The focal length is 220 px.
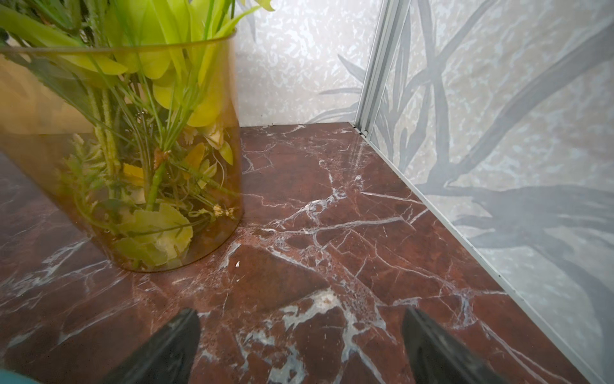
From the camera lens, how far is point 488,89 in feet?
0.889

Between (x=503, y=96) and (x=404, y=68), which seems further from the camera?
(x=404, y=68)

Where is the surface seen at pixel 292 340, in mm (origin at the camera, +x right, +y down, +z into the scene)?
(-5, 106, 167)

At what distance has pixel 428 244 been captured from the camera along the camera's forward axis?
24.5cm

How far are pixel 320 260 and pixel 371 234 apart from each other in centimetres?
7.1

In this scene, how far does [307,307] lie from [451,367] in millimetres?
132

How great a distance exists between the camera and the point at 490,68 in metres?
0.267

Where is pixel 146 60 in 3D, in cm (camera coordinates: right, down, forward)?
(-7.6, -6.2, 10.7)

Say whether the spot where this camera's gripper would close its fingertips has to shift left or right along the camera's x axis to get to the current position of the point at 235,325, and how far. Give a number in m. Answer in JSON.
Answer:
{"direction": "left", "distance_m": 0.051}

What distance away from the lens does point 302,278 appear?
8.01 inches

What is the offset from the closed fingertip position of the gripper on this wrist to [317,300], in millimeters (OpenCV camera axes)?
(15, 37, 95)

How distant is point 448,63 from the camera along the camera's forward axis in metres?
0.317

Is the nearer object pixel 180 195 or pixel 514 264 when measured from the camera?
pixel 180 195

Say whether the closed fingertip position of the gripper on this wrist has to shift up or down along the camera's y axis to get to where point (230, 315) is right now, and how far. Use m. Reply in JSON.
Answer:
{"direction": "down", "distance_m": 0.042}

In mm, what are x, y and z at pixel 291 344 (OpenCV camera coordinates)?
(-6, 107, 165)

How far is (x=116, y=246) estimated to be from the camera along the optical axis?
178 mm

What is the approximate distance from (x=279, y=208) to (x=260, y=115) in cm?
25.9

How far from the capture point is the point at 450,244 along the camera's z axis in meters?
0.247

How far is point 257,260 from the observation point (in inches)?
8.40

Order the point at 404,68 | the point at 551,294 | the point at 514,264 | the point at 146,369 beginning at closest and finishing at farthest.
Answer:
the point at 146,369
the point at 551,294
the point at 514,264
the point at 404,68

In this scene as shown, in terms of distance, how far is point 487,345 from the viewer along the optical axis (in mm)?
175

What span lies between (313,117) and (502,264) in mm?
395

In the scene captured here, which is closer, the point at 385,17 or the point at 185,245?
the point at 185,245

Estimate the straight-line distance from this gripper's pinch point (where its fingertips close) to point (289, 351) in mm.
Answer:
89

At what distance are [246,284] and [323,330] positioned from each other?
0.248 ft

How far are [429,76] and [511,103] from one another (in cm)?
13.1

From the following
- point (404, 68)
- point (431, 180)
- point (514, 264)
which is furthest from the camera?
point (404, 68)
